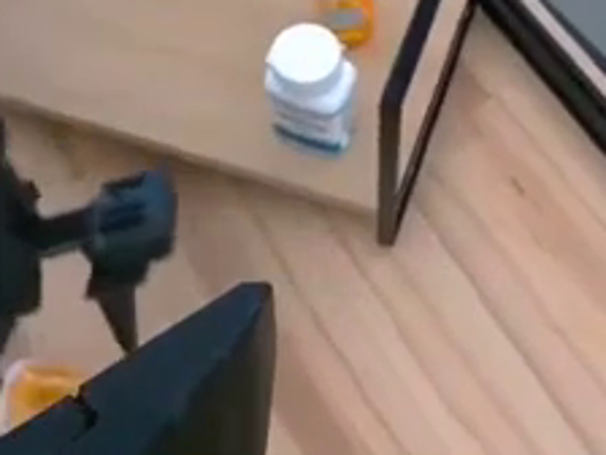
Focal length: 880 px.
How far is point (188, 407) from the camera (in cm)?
7.3
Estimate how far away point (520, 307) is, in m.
0.554
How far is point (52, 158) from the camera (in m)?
0.600
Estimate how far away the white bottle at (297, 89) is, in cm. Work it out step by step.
True span ≈ 4.9 cm
Endpoints: (266, 89), (353, 89)
Apparent span = 353 - 266 = 87 px
Depth = focal length * true span / apparent span = 880 * 4.9 / 87 = 49.6 cm
